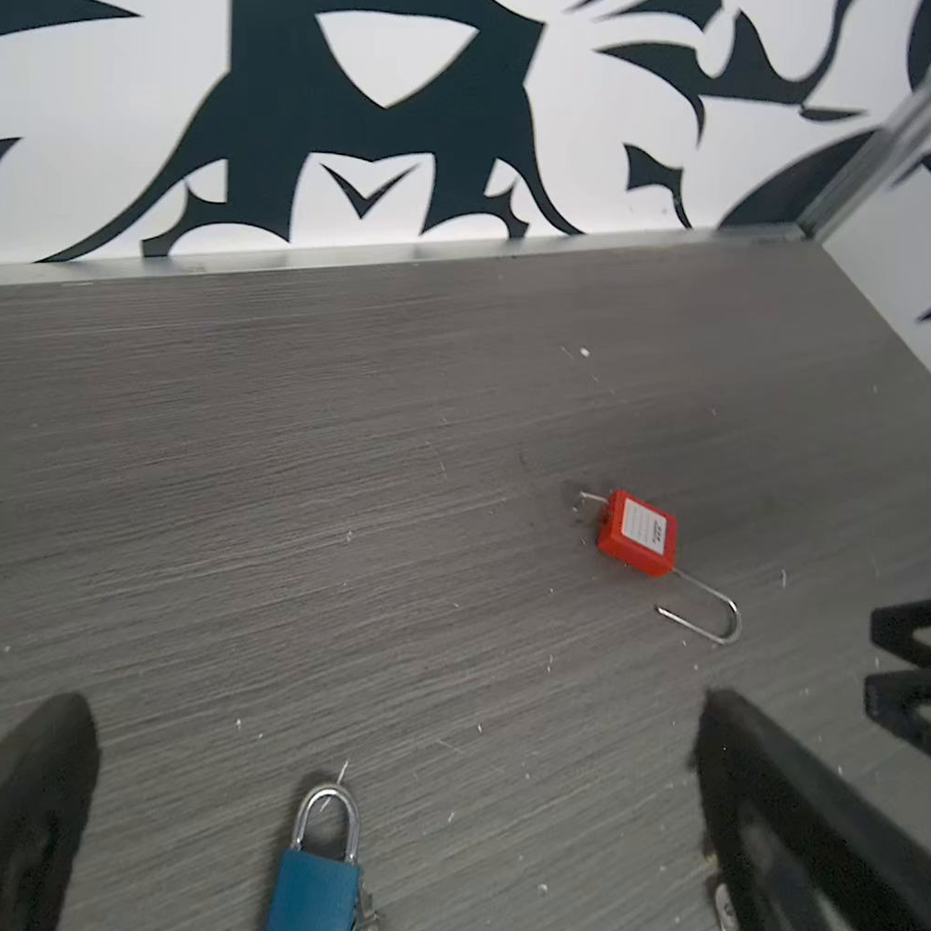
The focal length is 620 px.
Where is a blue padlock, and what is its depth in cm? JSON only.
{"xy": [320, 885], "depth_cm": 27.9}
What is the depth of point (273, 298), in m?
0.483
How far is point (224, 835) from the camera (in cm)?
29.2
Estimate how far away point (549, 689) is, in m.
0.365
